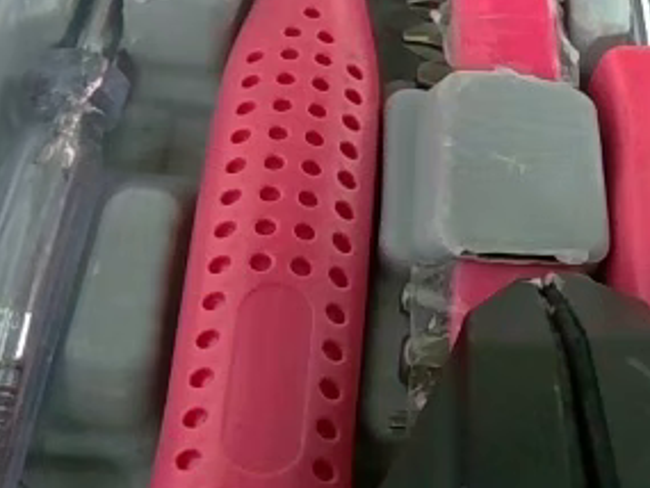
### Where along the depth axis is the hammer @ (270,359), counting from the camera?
roughly 93 mm

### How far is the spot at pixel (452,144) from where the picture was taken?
roughly 109 mm

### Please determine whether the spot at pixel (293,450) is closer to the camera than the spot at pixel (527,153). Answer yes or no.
yes

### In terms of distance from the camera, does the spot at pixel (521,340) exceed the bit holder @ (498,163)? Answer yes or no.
no

